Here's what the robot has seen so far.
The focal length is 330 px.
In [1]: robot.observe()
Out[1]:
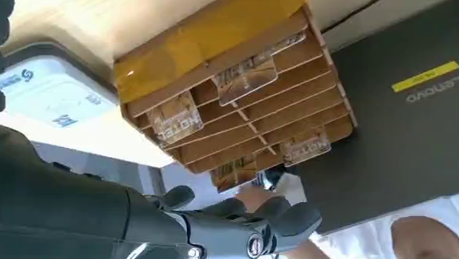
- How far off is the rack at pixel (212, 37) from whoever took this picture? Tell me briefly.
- Around 31.3 centimetres.
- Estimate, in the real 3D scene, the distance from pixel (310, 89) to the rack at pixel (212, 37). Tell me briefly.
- Just about 11.4 centimetres.
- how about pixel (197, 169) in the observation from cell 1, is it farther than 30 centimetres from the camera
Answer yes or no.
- Yes
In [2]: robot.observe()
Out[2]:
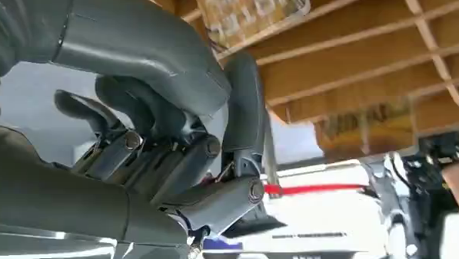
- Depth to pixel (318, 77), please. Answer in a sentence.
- Its depth is about 20.1 centimetres.
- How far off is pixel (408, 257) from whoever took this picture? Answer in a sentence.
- Pixel (408, 257) sits about 170.3 centimetres away.
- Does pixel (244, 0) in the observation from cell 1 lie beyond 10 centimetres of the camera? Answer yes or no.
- Yes
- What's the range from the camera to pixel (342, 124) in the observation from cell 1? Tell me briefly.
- About 39.2 centimetres from the camera.
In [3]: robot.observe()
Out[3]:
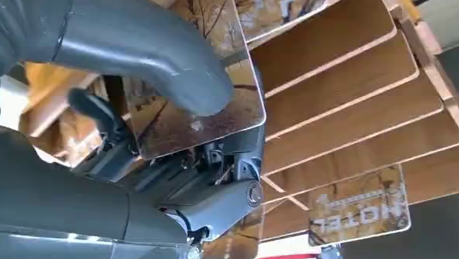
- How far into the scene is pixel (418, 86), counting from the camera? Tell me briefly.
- 16.9 centimetres.
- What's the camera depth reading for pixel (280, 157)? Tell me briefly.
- Estimated at 20.9 centimetres.
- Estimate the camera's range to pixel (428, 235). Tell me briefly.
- Around 22.0 centimetres.
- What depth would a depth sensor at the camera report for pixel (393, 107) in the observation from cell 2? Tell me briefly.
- 19.5 centimetres from the camera.
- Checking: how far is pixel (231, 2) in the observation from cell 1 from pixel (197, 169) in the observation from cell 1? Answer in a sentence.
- That's roughly 21.3 centimetres.
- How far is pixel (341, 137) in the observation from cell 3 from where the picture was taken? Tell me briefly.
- Around 18.9 centimetres.
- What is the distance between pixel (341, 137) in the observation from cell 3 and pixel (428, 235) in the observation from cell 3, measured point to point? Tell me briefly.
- Approximately 10.0 centimetres.
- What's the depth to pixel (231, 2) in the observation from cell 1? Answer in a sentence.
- It's 31.3 centimetres away.
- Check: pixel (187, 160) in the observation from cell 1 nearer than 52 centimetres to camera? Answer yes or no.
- Yes
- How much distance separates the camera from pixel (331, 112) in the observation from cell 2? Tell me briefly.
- 22.0 centimetres from the camera.
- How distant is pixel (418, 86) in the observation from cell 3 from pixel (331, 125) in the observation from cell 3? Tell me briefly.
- 4.9 centimetres or so.
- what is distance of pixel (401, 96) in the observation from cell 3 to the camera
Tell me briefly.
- Approximately 17.4 centimetres.
